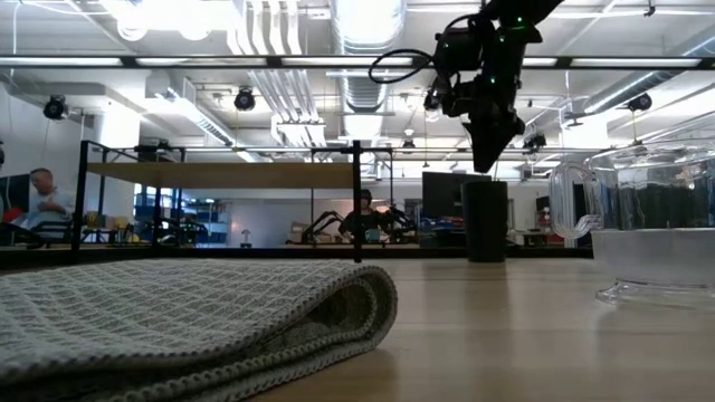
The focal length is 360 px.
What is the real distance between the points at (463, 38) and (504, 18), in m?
0.06
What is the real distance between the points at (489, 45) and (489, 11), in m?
0.04
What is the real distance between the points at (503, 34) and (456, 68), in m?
0.08
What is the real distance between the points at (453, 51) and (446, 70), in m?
0.04
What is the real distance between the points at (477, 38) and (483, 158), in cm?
18.5
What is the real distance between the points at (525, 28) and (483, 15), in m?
0.06
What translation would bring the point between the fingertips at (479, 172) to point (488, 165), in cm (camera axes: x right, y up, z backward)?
1.5, 1.1, -0.3
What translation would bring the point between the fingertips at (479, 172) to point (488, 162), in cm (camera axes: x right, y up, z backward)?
1.5, 1.6, -0.3
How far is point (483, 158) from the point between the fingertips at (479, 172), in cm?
3.2
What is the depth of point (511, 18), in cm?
52.5
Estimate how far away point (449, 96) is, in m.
0.56
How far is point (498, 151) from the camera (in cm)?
57.2
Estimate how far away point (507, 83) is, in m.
0.53
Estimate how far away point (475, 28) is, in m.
0.56
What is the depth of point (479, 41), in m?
0.56
